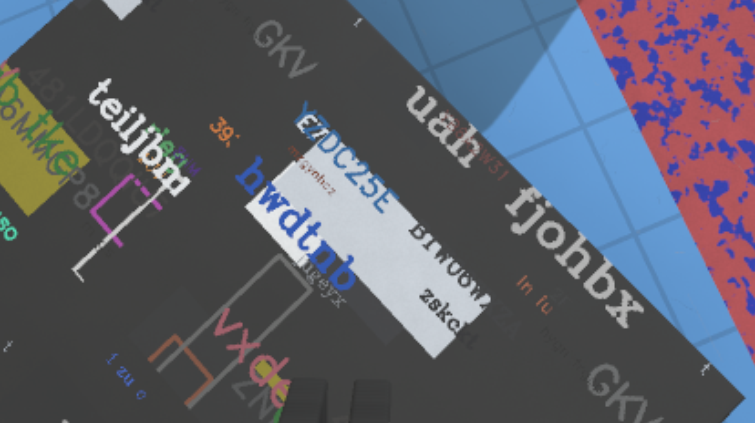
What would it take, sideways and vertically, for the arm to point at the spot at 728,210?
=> Right by 11.7 cm; up by 0.1 cm
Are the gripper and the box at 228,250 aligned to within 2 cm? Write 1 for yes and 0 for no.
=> 0
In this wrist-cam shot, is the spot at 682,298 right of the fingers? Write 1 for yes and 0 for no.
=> 1
